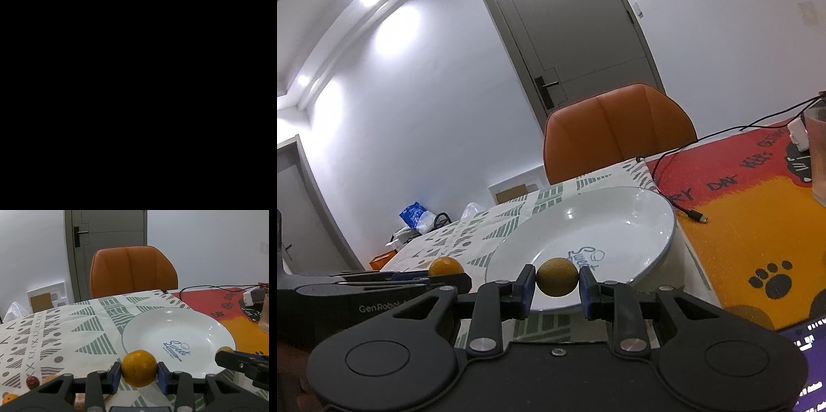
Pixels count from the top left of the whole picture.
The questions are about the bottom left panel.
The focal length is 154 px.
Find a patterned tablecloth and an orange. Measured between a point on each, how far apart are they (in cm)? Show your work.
Patterned tablecloth: pixel (59, 335), depth ≈ 32.3 cm
Orange: pixel (139, 368), depth ≈ 13.4 cm
Gap across the image ≈ 18.9 cm
Depth gap = 32.3 - 13.4 = 18.9 cm
Total distance = sqrt(gap across the image^2 + depth gap^2) = sqrt(18.9^2 + 18.9^2) = 26.7 cm
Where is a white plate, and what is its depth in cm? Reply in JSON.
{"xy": [203, 323], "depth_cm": 31.9}
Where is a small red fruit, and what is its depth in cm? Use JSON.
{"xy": [32, 381], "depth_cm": 19.4}
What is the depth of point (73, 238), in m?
1.263
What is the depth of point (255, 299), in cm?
45.2
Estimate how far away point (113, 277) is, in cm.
70.2
